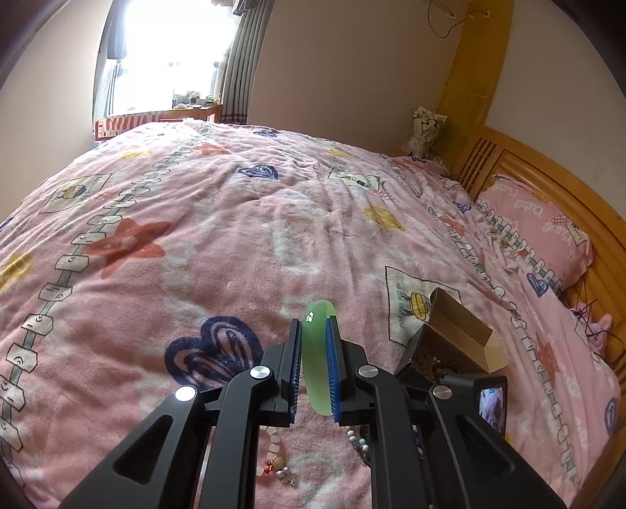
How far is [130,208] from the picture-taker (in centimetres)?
37.7

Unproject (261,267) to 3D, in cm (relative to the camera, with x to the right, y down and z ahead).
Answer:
(-7.6, -0.3, 36.1)

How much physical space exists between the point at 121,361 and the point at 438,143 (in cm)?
207.6

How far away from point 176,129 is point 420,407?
50.81 inches

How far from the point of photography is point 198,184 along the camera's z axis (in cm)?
50.8

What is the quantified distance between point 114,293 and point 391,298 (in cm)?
42.3

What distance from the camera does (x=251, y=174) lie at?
2.060 ft

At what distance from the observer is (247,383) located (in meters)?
0.072

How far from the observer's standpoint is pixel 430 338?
0.311 meters

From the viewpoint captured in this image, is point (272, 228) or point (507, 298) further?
point (507, 298)

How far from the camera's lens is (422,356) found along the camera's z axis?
1.010 feet

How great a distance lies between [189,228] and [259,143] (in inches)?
25.70

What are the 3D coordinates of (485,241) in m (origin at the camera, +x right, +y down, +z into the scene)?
(0.678, -0.110, 0.754)

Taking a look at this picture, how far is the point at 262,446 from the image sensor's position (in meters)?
0.190

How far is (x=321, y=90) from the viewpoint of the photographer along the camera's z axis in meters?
1.429

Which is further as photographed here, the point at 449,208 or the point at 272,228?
the point at 449,208

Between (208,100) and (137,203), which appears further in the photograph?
(208,100)

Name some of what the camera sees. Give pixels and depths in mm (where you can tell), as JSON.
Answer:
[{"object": "translucent green jade-like bangle", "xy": [319, 356]}, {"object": "pink patterned plush blanket", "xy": [235, 243], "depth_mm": 388}, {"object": "pink pillow", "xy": [540, 223]}, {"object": "wooden headboard", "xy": [587, 196]}]
